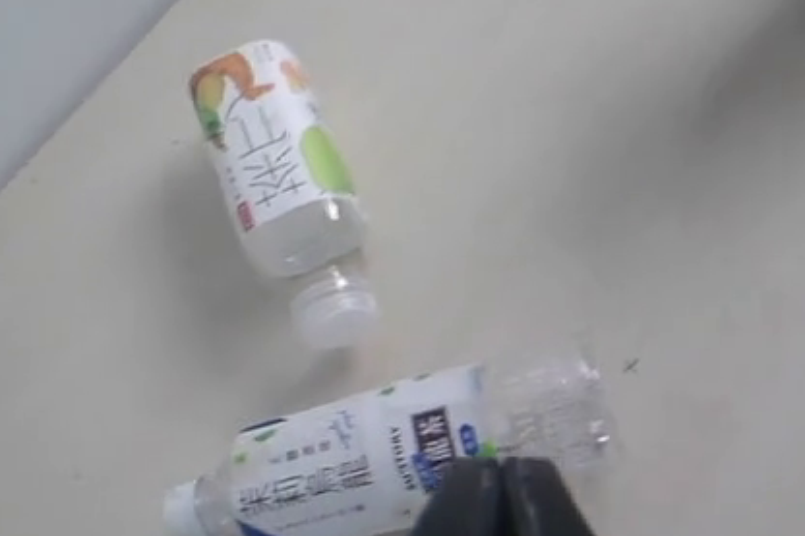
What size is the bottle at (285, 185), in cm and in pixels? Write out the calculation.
Actual span ≈ 17.0 cm
Edges: (227, 55), (354, 341)
Apparent span = √((354 - 227)² + (341 - 55)²) = 313 px
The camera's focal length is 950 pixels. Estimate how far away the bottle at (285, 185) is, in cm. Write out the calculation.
Distance = focal length × actual span / apparent span = 950 × 17.0 / 313 = 51.6 cm
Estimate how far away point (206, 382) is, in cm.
50.7
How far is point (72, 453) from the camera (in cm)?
50.6
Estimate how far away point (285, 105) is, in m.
0.494
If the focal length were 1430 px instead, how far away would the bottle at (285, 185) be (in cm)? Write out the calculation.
Distance = focal length × actual span / apparent span = 1430 × 17.0 / 313 = 77.7 cm
